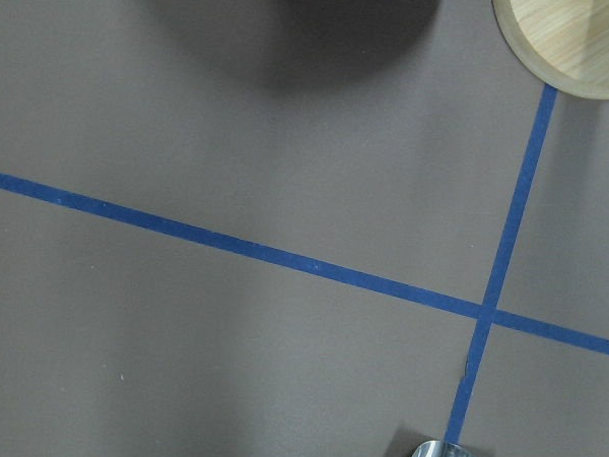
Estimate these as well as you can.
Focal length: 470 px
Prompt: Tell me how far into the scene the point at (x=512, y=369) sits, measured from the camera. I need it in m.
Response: 0.314m

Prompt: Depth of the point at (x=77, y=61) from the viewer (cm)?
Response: 29.7cm

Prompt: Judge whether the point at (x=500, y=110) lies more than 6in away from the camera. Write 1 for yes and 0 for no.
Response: 1

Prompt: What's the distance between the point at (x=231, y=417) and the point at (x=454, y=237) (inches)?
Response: 7.4in

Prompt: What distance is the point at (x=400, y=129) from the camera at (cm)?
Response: 30.9cm

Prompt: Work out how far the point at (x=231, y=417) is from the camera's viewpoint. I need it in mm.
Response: 304mm

